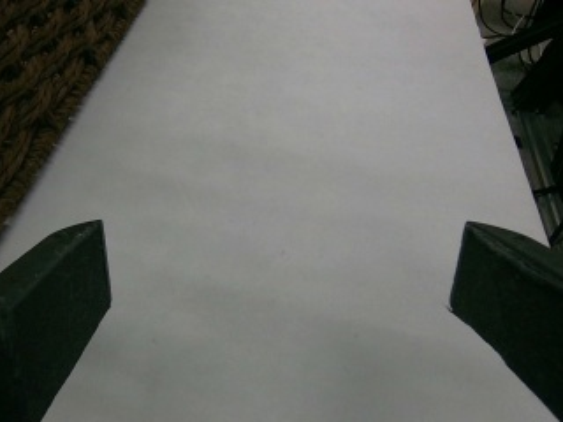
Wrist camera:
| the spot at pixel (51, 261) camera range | 6 cm |
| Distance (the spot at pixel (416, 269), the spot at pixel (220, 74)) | 12 cm |
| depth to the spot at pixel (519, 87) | 120 cm |
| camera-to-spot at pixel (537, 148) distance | 116 cm |
